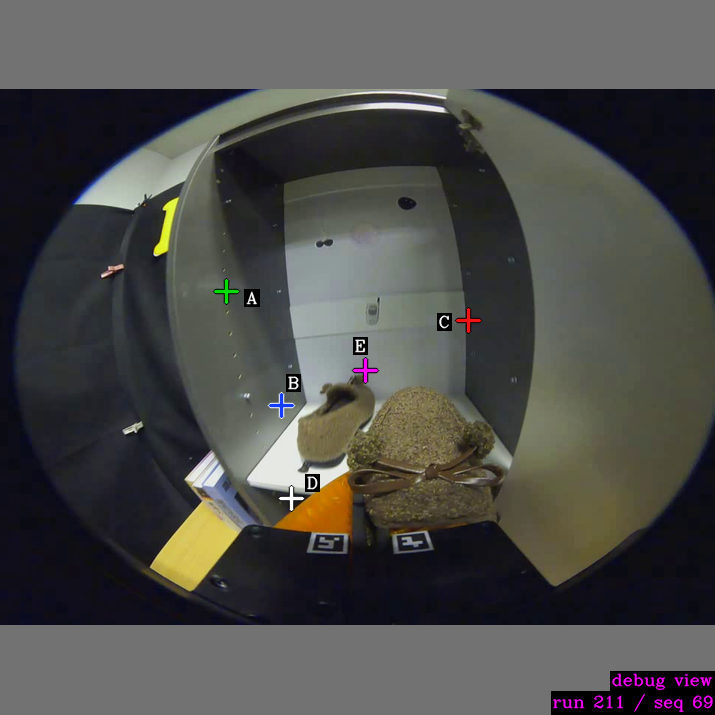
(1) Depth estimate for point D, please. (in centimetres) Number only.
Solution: 35.4
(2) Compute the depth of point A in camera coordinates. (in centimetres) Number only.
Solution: 26.2
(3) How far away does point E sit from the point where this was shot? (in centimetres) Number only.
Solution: 49.1
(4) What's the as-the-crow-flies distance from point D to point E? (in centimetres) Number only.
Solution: 32.1
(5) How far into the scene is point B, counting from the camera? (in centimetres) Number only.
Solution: 40.3
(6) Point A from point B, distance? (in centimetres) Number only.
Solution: 23.6
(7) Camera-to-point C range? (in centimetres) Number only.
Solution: 41.6
